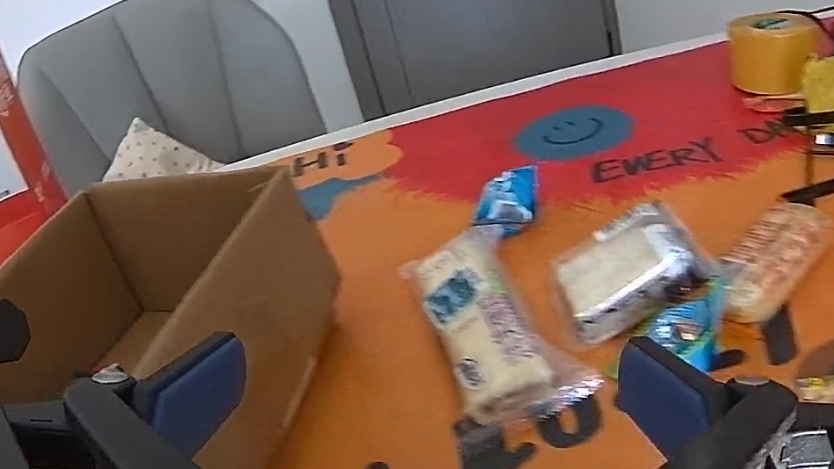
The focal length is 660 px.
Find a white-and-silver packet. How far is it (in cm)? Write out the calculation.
Location: (630, 281)
Endpoints: (568, 310), (688, 233)
Size in pixels = sqrt((688 - 568)^2 + (310 - 233)^2) = 143 px
Real size ≈ 6.9 cm
Distance from the camera = focal length * real size / size in pixels = 660 * 6.9 / 143 = 31.8 cm
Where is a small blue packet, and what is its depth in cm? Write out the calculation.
Location: (509, 198)
Endpoints: (504, 171), (504, 236)
Size in pixels = 236 - 171 = 65 px
Real size ≈ 4.0 cm
Distance from the camera = focal length * real size / size in pixels = 660 * 4.0 / 65 = 40.6 cm
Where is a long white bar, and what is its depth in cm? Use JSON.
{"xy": [481, 324], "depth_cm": 29.7}
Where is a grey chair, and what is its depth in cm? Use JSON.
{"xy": [164, 69], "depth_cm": 100.0}
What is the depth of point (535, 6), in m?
2.034
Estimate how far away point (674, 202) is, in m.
0.394
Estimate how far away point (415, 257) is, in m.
0.413
